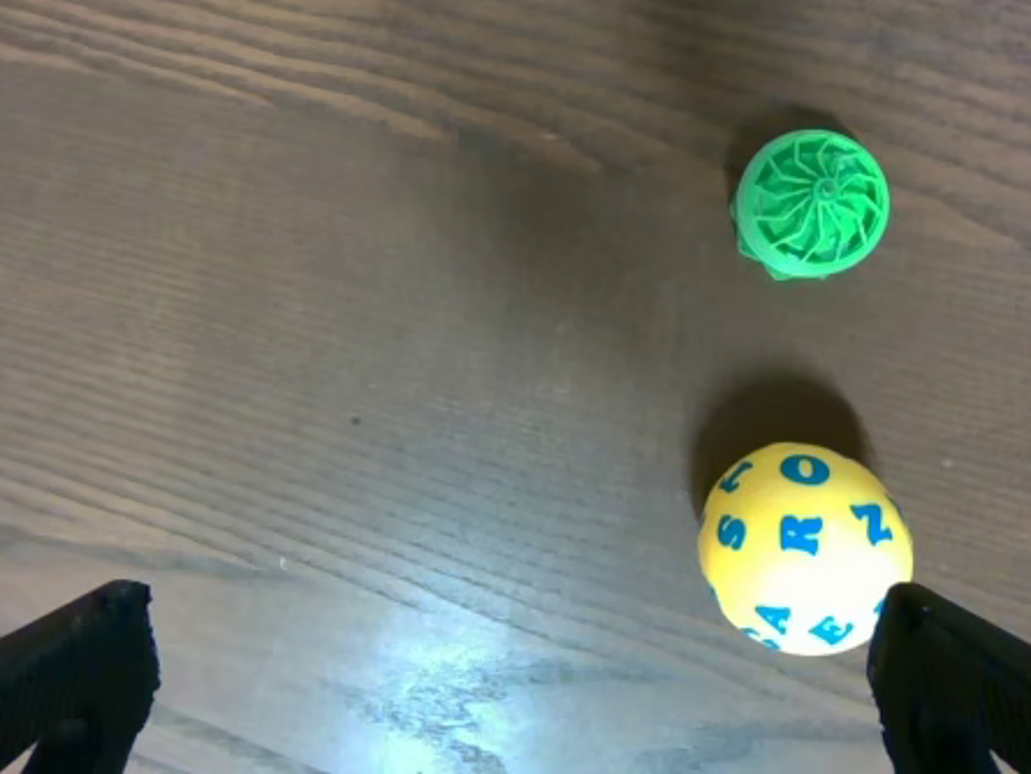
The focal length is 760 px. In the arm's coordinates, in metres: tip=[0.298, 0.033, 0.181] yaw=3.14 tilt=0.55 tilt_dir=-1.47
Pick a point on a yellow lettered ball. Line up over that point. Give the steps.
Yellow lettered ball: pixel (802, 541)
Spot straight below the gripper: (529, 494)
Error right in the picture ≈ 0.081 m
Error up in the picture ≈ -0.007 m
Picture right, in the arm's axes = (cos(yaw), sin(yaw)) = (cos(3.14), sin(3.14)) = (-1.000, 0.002)
Picture up, in the arm's axes = (-sin(yaw), cos(yaw)) = (-0.002, -1.000)
Move = error right × picture right + error up × picture up = 0.081 × (-1.000, 0.002) + (-0.007) × (-0.002, -1.000) = (-0.081, 0.007) m
Target = tip + move = (0.298, 0.033) + (-0.081, 0.007) = (0.217, 0.040) m
Length of the move = √((-0.081)² + 0.007²) = 0.081 m
Lined up already (within 0.02 m)? 0.081 ≥ 0.02, so no
